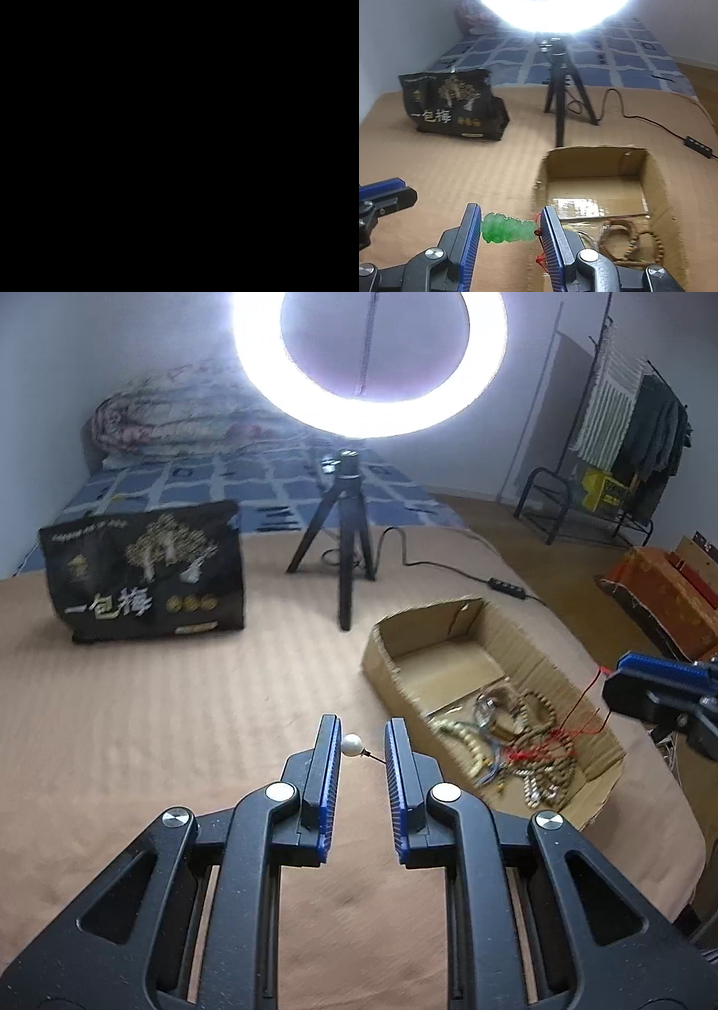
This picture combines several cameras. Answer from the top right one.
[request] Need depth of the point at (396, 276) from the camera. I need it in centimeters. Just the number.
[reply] 6.2
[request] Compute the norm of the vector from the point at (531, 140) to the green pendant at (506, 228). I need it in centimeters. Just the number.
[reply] 35.1
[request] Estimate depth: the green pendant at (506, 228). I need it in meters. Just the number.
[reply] 0.115
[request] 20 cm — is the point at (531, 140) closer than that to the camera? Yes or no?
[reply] no
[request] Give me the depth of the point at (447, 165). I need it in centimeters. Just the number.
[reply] 42.4
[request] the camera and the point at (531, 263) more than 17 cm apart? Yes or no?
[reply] yes
